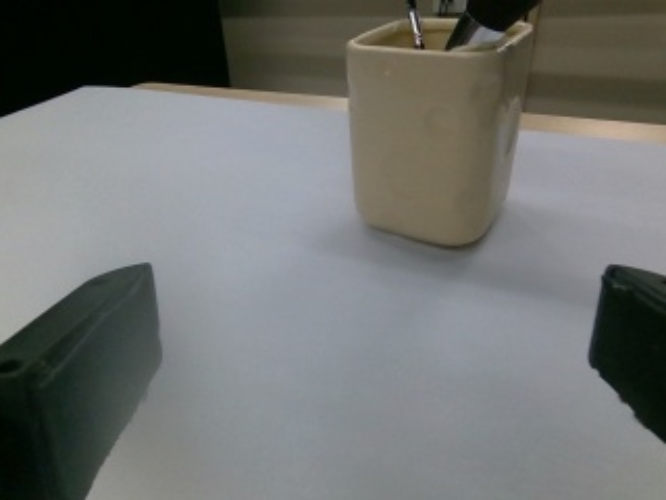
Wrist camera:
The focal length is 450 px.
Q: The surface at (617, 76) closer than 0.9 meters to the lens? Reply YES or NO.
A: NO
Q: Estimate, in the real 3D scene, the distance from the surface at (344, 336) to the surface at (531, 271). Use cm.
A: 10.7 centimeters
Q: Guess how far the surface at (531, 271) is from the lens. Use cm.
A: 24.0 centimeters
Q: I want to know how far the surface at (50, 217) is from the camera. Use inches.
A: 13.0 inches
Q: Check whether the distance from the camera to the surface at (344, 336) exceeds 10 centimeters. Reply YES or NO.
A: YES
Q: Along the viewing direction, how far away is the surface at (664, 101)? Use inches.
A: 48.5 inches
